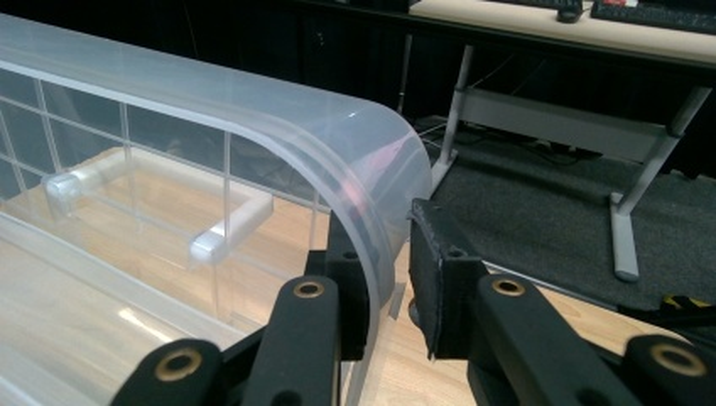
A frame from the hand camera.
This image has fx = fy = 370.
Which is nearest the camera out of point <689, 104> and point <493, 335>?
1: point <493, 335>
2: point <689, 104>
1
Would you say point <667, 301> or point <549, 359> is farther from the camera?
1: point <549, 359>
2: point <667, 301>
2
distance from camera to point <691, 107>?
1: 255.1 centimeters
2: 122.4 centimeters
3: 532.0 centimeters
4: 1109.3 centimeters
2
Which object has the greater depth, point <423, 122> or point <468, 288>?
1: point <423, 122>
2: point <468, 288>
1
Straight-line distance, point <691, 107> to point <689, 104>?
1.3 centimeters
